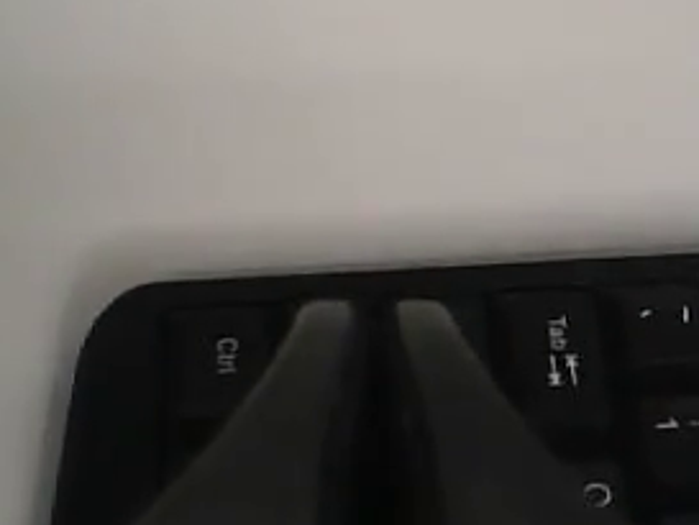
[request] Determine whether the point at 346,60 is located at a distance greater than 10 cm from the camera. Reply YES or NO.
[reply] YES.
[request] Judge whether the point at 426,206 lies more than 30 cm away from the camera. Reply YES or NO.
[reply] NO.
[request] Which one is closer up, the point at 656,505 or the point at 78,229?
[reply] The point at 656,505.
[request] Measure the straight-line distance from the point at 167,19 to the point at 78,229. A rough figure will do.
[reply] 5 cm.
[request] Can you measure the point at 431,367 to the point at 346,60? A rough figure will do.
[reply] 17 cm.
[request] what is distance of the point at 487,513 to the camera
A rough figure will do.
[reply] 8 cm.
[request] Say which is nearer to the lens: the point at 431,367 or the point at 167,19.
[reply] The point at 431,367.
